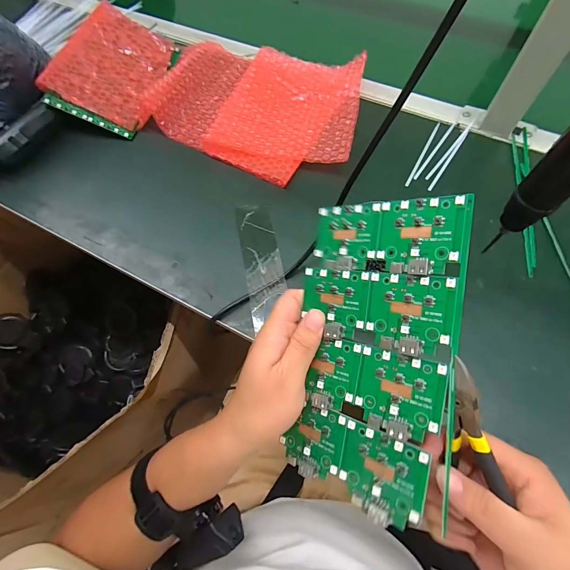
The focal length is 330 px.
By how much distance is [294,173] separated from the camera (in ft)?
1.444

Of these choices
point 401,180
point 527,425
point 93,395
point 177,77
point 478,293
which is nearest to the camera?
point 527,425

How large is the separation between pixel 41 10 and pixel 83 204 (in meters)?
0.488

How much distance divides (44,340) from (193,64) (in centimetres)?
74.3

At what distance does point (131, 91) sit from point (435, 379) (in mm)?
564

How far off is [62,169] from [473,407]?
0.554 meters

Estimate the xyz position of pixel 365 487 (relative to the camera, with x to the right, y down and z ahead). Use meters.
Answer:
(0.056, 0.141, 0.228)

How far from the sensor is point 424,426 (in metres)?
0.214

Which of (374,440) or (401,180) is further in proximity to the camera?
(401,180)

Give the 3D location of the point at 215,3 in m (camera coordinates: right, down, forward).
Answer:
(-0.166, -0.672, 0.778)

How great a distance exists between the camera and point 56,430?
2.649ft

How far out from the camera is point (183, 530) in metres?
0.293

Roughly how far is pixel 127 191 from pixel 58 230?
0.330ft

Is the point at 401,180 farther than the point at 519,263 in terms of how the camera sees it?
Yes

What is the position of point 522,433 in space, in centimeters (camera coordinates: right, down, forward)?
(22.6, 14.1, 31.2)

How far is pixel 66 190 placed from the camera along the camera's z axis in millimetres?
446

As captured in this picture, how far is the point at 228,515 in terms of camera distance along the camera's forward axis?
29.9cm

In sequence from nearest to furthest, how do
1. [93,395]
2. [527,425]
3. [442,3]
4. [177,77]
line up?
[527,425], [177,77], [442,3], [93,395]

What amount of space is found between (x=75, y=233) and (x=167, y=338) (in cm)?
18.4

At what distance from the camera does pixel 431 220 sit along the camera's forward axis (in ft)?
0.742

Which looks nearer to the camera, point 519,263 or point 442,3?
point 519,263

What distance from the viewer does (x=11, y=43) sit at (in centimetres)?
43.3

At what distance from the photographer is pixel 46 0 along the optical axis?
0.633 meters
